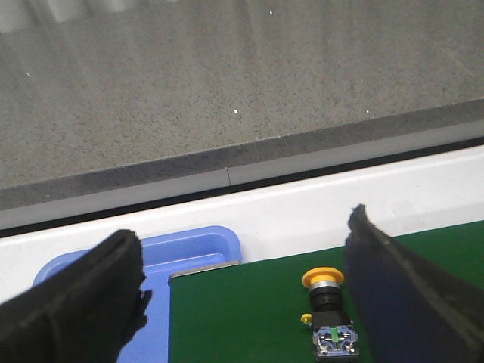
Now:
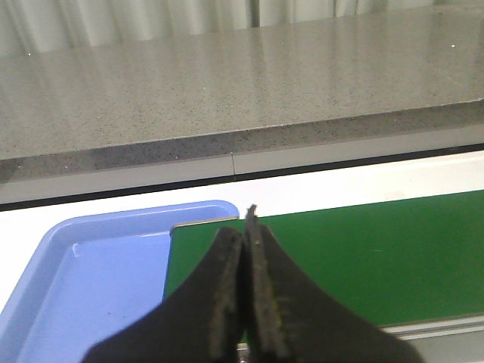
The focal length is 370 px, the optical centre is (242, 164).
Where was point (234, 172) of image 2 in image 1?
[230, 183]
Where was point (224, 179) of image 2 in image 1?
[220, 191]
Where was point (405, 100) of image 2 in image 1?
[413, 99]
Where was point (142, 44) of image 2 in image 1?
[115, 18]
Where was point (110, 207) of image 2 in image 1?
[100, 232]
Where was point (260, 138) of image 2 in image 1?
[256, 150]
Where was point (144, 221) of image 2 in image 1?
hidden
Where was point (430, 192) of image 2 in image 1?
[439, 200]
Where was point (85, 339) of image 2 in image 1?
out of view
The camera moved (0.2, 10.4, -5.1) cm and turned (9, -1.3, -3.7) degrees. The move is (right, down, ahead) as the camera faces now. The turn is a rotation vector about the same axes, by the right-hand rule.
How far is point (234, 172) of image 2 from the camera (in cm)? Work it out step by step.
Match in image 1: (230, 183)
Lens distortion: small
Corrected for the turn = (230, 183) rotated by (-9, 1.3, 3.7) degrees = (235, 242)
Disparity in y = 242 - 172 = 70 px
Pixels from centre = 242 - 164 = 78 px
Depth = (focal length · move down - pixels from centre · move ahead) / disparity = (370 · 10.4 - 78 · (-5.1)) / 70 = (3848 - (-397.8)) / 70 = 4245.8 / 70 = 60.7 cm
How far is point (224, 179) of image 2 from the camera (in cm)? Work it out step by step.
Match in image 1: (220, 191)
Lens distortion: small
Corrected for the turn = (220, 191) rotated by (-9, 1.3, 3.7) degrees = (224, 249)
Disparity in y = 249 - 179 = 70 px
Pixels from centre = 249 - 164 = 85 px
Depth = (focal length · move down - pixels from centre · move ahead) / disparity = (370 · 10.4 - 85 · (-5.1)) / 70 = (3848 - (-433.5)) / 70 = 4281.5 / 70 = 61.2 cm
